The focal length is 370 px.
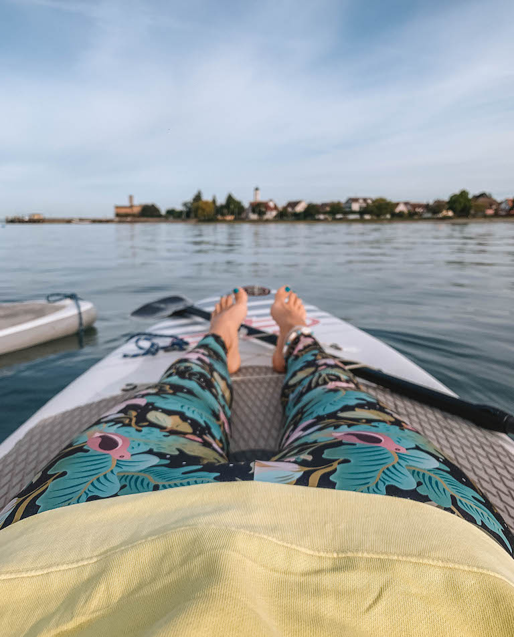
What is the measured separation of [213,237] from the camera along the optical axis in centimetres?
2459

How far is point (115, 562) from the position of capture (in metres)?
0.42

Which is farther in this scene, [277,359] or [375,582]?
[277,359]

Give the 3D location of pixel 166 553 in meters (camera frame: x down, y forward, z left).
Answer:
(0.27, 0.42, 0.10)

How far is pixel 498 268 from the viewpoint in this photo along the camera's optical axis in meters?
8.60

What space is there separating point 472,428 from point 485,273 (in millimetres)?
7651

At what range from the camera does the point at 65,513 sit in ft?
1.75

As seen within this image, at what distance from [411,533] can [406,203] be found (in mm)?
82018

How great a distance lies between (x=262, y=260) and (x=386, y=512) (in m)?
11.4

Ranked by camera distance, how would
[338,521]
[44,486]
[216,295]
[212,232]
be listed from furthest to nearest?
[212,232] > [216,295] > [44,486] > [338,521]

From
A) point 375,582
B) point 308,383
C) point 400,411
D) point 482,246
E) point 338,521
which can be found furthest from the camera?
point 482,246

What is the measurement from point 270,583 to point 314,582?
2.0 inches

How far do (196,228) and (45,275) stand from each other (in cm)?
3309

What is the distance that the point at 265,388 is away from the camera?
6.51ft

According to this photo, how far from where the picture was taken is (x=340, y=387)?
1178mm

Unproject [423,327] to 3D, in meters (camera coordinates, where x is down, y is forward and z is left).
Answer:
(0.10, 4.39, -1.99)

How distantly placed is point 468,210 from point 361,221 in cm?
2036

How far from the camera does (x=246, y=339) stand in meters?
2.84

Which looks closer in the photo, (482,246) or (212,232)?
(482,246)

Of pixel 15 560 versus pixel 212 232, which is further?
pixel 212 232

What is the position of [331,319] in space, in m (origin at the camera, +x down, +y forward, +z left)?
(0.01, 3.43, -0.69)

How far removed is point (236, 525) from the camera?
0.45 meters

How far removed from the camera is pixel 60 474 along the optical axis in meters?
0.73
